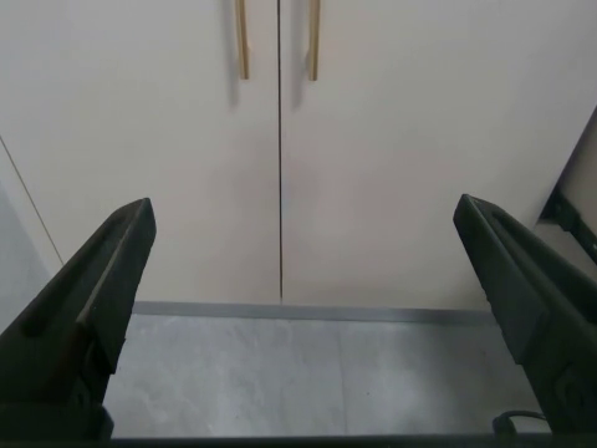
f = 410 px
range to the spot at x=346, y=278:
74.6 cm
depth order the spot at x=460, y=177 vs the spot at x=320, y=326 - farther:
the spot at x=320, y=326
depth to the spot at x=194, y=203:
63.1 cm
